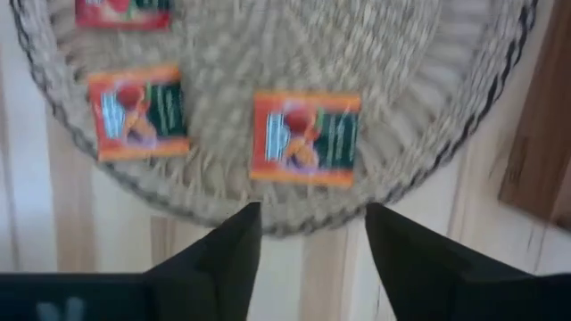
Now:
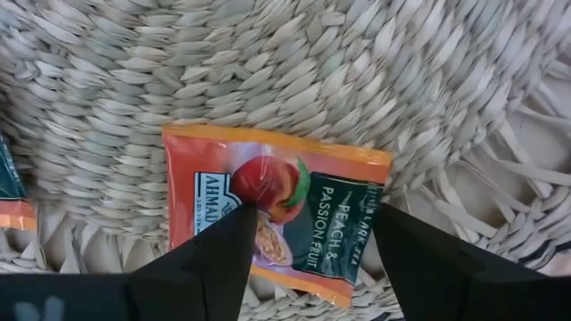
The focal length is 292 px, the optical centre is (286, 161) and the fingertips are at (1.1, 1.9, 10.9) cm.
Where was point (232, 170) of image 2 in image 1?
[284, 115]
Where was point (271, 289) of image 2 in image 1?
[305, 189]
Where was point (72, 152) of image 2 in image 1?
[207, 115]
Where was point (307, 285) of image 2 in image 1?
[325, 178]
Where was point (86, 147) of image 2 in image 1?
[214, 112]
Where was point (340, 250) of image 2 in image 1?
[342, 151]
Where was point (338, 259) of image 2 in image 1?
[342, 159]
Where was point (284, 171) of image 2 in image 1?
[310, 113]
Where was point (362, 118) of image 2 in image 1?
[344, 85]
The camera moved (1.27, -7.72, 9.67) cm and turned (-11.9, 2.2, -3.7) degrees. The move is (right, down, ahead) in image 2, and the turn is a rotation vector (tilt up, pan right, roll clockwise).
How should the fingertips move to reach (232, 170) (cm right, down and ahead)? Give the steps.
In image 1: (284, 115)
Lens distortion: small
Corrected for the turn = (284, 115) rotated by (11.9, -2.2, 3.7) degrees = (277, 49)
Shift in y = 49 - 170 = -121 px
Pixels from centre = 49 - 161 = -112 px
Depth = (focal length · move down - pixels from centre · move ahead) / shift = (292 · (-7.72) - (-112) · 9.67) / (-121) = (-2254.24 - (-1083.04)) / (-121) = -1171.2 / (-121) = 9.7 cm
Right of the camera = (x - centre x) · depth / focal length = (232 - 286) · 9.7 / 292 = -1.8 cm
Down from the camera = (y - centre y) · depth / focal length = (170 - 161) · 9.7 / 292 = 0.3 cm
Offset = (right, down, depth) - fingertips = (-1.8, 0.3, 9.7) - (1.1, 1.9, 10.9) = (-2.9, -1.6, -1.2) cm
Would the fingertips close on that exact spot? no
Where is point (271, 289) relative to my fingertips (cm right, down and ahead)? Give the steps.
In image 1: (305, 189)
Lens distortion: small
Corrected for the turn = (305, 189) rotated by (11.9, -2.2, 3.7) degrees = (294, 129)
Shift in y = 129 - 289 = -160 px
Pixels from centre = 129 - 161 = -32 px
Depth = (focal length · move down - pixels from centre · move ahead) / shift = (292 · (-7.72) - (-32) · 9.67) / (-160) = (-2254.24 - (-309.44)) / (-160) = -1944.8 / (-160) = 12.2 cm
Right of the camera = (x - centre x) · depth / focal length = (271 - 286) · 12.2 / 292 = -0.6 cm
Down from the camera = (y - centre y) · depth / focal length = (289 - 161) · 12.2 / 292 = 5.3 cm
Offset = (right, down, depth) - fingertips = (-0.6, 5.3, 12.2) - (1.1, 1.9, 10.9) = (-1.7, 3.4, 1.3) cm
Would the fingertips close on that exact spot? no
